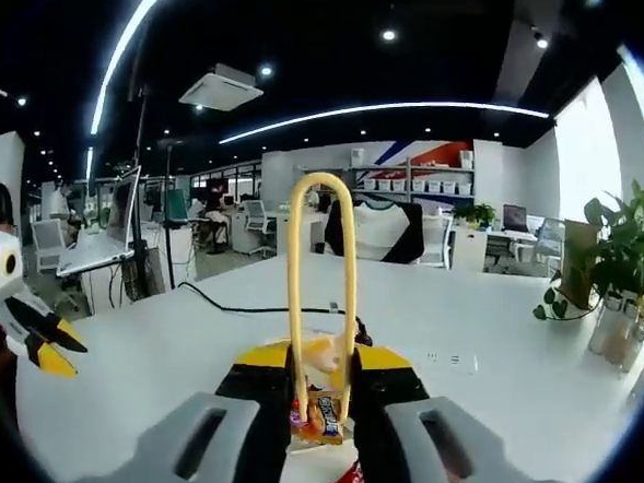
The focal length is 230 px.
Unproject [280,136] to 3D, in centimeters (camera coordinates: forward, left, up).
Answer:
(492.8, 97.2, 246.6)

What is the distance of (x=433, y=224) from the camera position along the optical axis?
6.885 feet

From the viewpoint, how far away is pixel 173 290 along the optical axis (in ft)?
1.845

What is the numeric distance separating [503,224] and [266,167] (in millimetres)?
4858

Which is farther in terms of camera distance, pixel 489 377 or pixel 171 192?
pixel 171 192

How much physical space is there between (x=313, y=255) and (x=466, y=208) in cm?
258.7

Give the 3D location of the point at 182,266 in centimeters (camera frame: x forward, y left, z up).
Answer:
(173.0, 121.4, -21.4)

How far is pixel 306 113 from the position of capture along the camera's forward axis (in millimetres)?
3760

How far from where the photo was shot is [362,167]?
4895mm

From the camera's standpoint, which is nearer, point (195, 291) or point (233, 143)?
point (195, 291)

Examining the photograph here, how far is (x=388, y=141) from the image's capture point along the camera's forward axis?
4698 millimetres

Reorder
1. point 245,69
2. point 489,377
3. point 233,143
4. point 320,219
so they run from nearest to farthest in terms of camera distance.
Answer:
point 489,377 → point 245,69 → point 320,219 → point 233,143

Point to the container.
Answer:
(322, 416)

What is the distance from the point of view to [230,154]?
5.004m

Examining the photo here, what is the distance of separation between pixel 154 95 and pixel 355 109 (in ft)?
10.783

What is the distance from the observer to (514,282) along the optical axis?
24.01 inches

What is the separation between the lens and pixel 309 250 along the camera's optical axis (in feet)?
12.221

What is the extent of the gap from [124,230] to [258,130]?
436.5 centimetres
